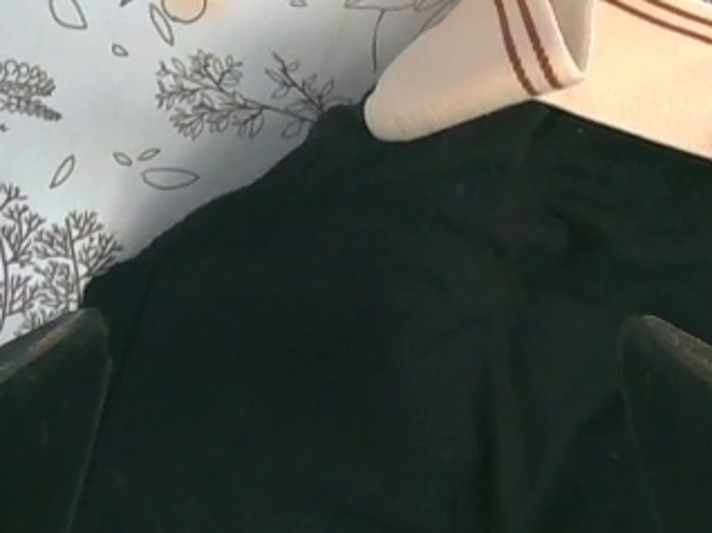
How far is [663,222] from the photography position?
0.20m

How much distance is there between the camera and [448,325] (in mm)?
206

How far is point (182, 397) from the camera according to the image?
0.642 ft

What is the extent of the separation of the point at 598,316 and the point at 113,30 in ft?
0.42

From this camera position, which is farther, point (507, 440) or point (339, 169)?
point (507, 440)

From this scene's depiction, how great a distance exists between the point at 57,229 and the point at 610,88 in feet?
0.41

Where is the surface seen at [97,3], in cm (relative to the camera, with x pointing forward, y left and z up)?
(16.1, 4.8, 4.9)

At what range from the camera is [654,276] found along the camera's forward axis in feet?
0.67

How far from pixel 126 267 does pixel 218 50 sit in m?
0.05

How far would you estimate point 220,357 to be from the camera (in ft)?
0.64

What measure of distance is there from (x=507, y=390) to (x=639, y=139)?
6.7 centimetres

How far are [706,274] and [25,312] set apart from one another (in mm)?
151

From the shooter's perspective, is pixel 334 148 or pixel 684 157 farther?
pixel 684 157

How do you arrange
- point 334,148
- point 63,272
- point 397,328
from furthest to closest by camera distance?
point 397,328, point 63,272, point 334,148

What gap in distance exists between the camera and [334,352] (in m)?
0.20

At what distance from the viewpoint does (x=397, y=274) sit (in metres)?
0.20

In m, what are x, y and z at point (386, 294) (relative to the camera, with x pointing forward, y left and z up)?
(0.198, -0.007, -0.006)

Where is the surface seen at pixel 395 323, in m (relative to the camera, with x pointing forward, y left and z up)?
(0.202, -0.009, -0.013)

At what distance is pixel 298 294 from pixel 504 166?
0.05 metres

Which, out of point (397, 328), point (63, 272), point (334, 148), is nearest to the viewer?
point (334, 148)

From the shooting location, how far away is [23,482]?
0.12m

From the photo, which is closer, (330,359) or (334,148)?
(334,148)

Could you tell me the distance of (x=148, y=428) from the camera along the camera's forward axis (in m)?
0.20
